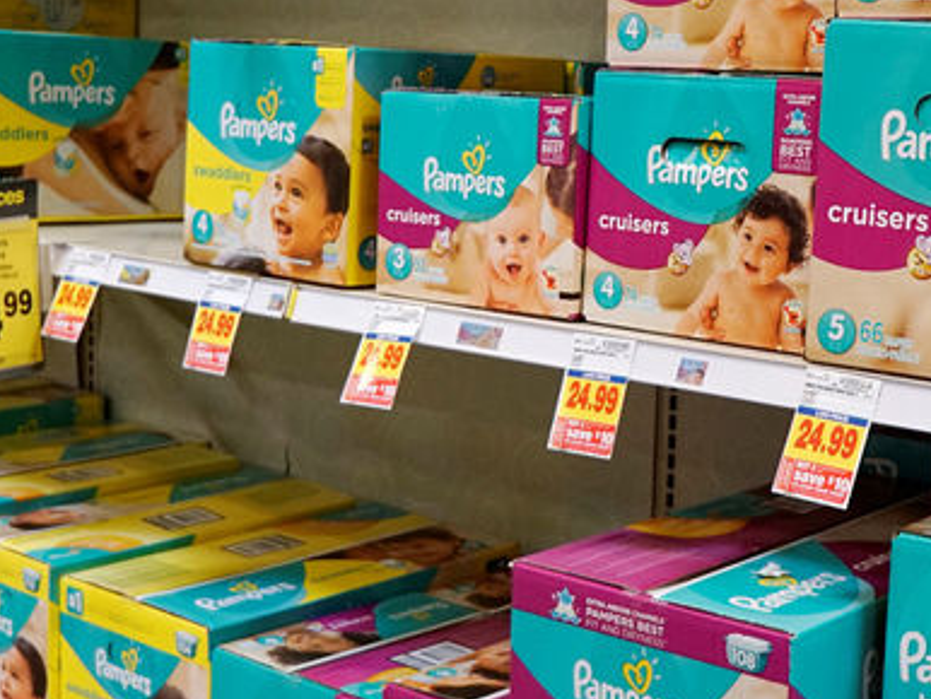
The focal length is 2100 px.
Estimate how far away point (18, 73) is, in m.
2.079
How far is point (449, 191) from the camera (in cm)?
166.9
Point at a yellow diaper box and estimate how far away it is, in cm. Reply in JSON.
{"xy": [309, 148], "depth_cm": 175.7}
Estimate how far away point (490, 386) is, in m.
2.207
